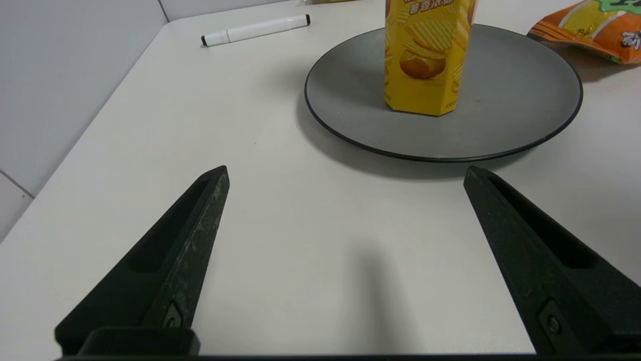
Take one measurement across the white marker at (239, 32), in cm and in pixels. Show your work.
Actual size ≈ 15.6 cm
Edges: (201, 41), (309, 18)
Apparent size = √((309 - 201)² + (41 - 18)²) = 110 px
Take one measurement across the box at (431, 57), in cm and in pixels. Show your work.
Actual size ≈ 5.7 cm
Edges: (384, 56), (465, 58)
Apparent size = √((465 - 384)² + (58 - 56)²) = 81 px
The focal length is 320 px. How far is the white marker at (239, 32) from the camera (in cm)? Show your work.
Depth = focal length · actual size / apparent size = 320 · 15.6 / 110 = 45.4 cm
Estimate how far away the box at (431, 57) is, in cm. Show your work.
Depth = focal length · actual size / apparent size = 320 · 5.7 / 81 = 22.5 cm
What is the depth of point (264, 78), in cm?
36.9
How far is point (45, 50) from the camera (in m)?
0.31
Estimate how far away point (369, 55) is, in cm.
34.0
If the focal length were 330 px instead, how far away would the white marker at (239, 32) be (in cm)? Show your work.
Depth = focal length · actual size / apparent size = 330 · 15.6 / 110 = 46.8 cm
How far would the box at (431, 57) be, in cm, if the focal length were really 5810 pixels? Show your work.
Depth = focal length · actual size / apparent size = 5810 · 5.7 / 81 = 408.9 cm
